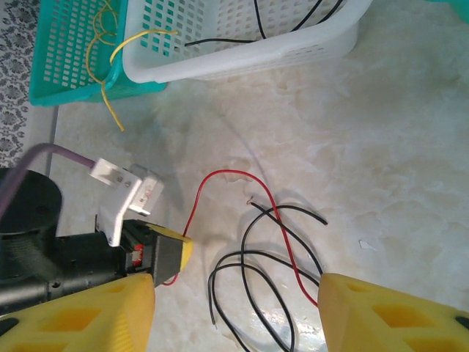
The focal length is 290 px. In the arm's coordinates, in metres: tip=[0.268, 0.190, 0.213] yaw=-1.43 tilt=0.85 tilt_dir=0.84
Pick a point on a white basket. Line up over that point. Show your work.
White basket: at (158, 58)
Where the gripper would land: (369, 247)
Error right in the picture: about -0.198 m
Error up in the picture: about 0.217 m
Picture right, in the arm's axes = (cos(yaw), sin(yaw)) = (cos(-1.43), sin(-1.43)) = (0.140, -0.990)
Picture up, in the arm's axes = (-sin(yaw), cos(yaw)) = (0.990, 0.140)
Move = error right * picture right + error up * picture up = -0.198 * (0.140, -0.990) + 0.217 * (0.990, 0.140) = (0.187, 0.226) m
Target = tip + move = (0.268, 0.190) + (0.187, 0.226) = (0.455, 0.416) m
Distance to move = sqrt(0.187^2 + 0.226^2) = 0.293 m
Lined up to begin with (within 0.02 m)? 0.293 >= 0.02, so no
